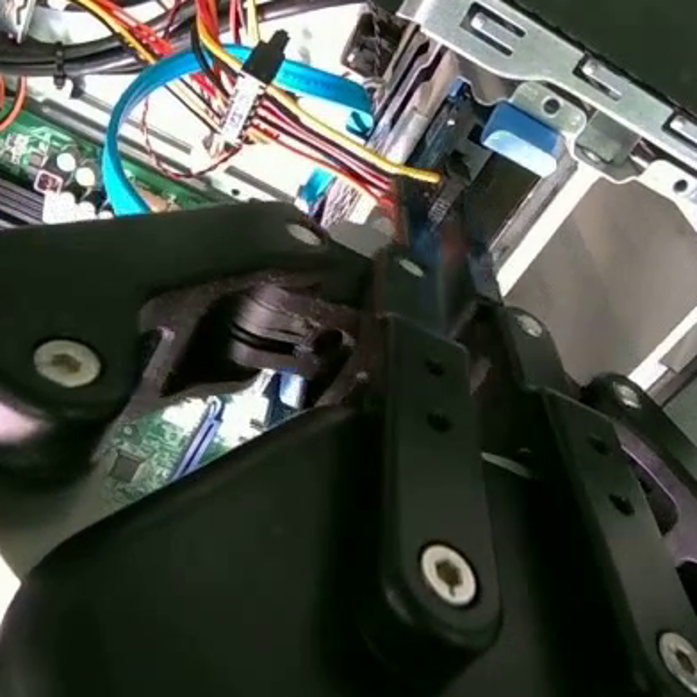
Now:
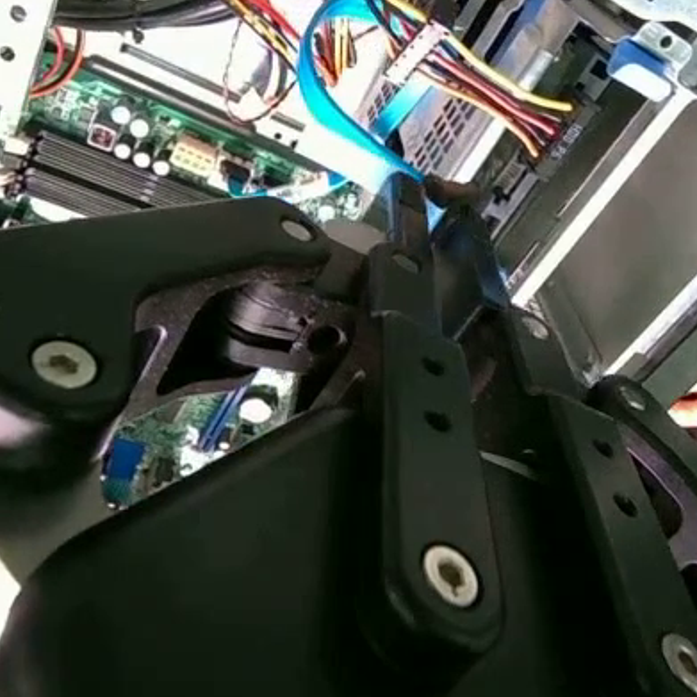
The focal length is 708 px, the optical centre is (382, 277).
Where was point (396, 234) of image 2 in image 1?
on the gripper
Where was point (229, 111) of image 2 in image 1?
[182, 163]
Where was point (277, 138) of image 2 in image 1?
[234, 194]
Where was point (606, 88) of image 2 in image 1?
[490, 159]
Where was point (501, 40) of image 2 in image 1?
[408, 99]
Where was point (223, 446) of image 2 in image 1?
hidden
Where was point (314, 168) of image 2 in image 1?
hidden
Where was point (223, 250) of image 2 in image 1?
on the gripper
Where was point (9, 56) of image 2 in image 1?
out of view
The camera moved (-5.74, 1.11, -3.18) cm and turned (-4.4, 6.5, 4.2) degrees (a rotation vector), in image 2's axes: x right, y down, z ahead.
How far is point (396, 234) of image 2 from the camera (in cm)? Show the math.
Match in image 1: it moves with the camera, so can't triangulate
Depth ≈ 13.3 cm
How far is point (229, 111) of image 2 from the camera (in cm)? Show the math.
Match in image 1: (182, 163)
Lens distortion: small
Corrected for the turn = (182, 163) rotated by (4.4, -6.5, -4.2) degrees = (78, 119)
Shift in x = 78 - 229 = -151 px
Pixels from centre = 78 - 382 = -304 px
Depth = (focal length · move right - pixels from centre · move ahead) / shift = (708 · (-5.74) - (-304) · (-3.18)) / (-151) = (-4063.92 - 966.72) / (-151) = -5030.64 / (-151) = 33.3 cm
